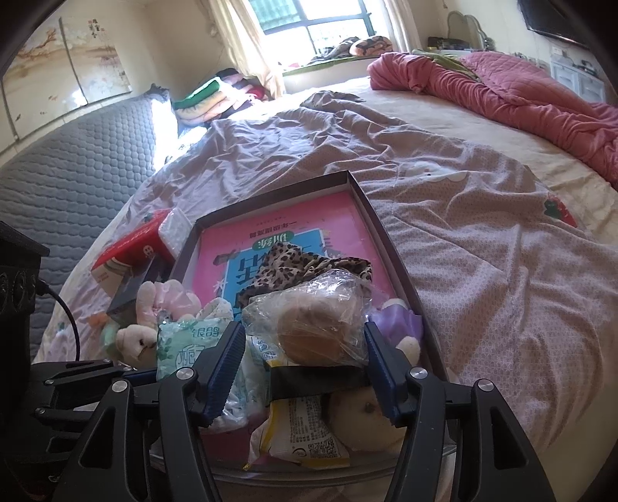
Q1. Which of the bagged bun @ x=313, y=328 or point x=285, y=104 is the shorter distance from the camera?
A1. bagged bun @ x=313, y=328

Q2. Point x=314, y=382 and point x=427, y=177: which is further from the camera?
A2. point x=427, y=177

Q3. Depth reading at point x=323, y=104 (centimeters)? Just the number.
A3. 62.3

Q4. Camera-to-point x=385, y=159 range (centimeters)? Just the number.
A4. 34.3

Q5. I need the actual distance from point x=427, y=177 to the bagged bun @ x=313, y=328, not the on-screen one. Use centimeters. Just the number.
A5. 24.6

